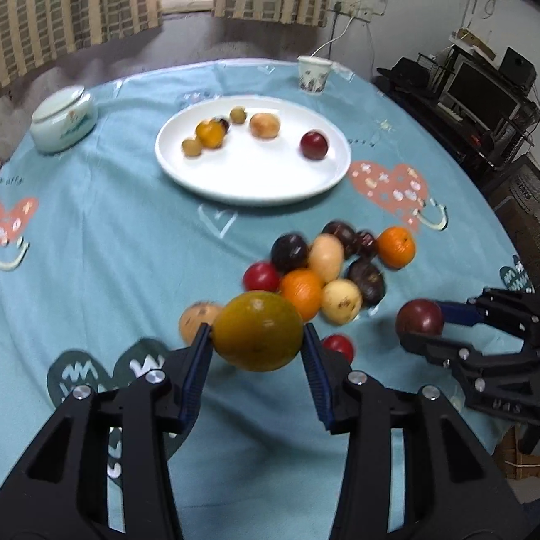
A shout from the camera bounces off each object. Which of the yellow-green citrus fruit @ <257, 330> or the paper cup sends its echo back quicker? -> the yellow-green citrus fruit
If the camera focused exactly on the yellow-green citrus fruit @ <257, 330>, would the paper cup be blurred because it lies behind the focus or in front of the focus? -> behind the focus
